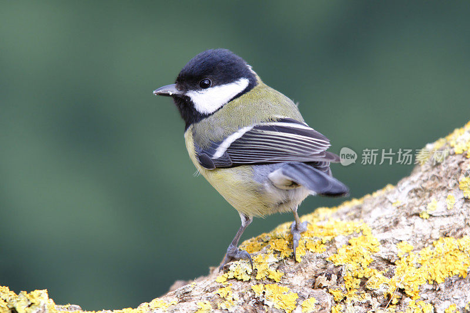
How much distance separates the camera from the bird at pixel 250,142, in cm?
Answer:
It's 26.5 centimeters away.
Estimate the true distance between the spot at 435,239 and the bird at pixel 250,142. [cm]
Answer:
8.3 centimeters
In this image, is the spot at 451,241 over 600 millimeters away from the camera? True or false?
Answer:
false
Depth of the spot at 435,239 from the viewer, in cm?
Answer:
The spot at 435,239 sits about 25.1 centimeters away.
